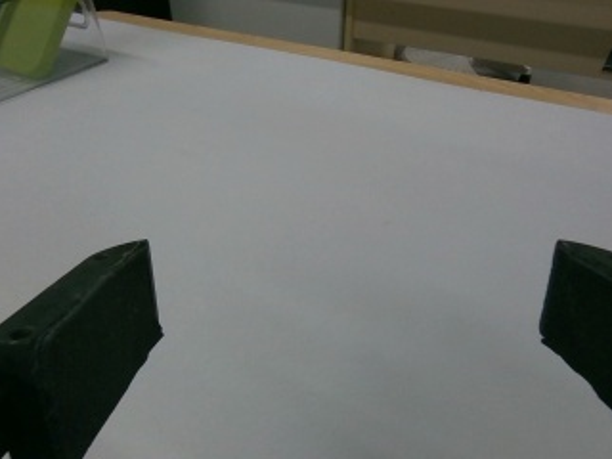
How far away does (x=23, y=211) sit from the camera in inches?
9.70

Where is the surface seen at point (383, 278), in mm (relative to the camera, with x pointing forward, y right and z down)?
(209, 39, 24)

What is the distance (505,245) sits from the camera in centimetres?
22.6

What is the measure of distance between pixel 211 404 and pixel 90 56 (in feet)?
1.29

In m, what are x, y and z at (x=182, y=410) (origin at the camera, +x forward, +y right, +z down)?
(0.159, -0.047, 0.069)

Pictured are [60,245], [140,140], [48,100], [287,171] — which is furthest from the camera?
[48,100]

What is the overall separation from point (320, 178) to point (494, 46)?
1.31 meters

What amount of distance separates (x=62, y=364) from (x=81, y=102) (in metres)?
0.36

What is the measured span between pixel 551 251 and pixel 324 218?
0.411 ft

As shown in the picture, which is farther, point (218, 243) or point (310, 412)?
point (218, 243)

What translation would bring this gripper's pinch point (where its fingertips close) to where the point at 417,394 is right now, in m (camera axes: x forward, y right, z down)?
(0.051, 0.034, 0.059)

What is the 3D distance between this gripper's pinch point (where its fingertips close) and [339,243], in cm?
11.5

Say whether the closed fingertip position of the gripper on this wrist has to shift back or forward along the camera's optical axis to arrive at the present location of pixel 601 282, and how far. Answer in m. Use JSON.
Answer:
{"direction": "back", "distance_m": 0.036}

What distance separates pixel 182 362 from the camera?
17.4 centimetres

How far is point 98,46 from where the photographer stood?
1.378 feet

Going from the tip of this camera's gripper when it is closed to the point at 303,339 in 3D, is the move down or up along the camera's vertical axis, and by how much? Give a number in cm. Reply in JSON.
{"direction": "down", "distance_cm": 4.2}

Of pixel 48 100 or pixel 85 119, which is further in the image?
pixel 48 100

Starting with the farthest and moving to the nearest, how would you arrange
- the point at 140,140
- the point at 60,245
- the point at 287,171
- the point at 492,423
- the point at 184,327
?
the point at 140,140 > the point at 287,171 > the point at 60,245 > the point at 184,327 > the point at 492,423

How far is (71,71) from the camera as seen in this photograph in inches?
15.77

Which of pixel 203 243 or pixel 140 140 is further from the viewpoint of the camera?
pixel 140 140

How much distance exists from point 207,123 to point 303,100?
0.09 m

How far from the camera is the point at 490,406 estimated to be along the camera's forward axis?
15.9cm

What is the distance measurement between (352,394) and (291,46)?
0.47 m

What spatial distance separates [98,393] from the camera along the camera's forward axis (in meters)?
0.07

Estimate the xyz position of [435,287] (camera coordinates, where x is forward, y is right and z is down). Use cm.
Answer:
(20.4, 6.4, 2.9)

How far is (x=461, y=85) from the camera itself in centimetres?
44.0

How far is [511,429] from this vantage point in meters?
0.15
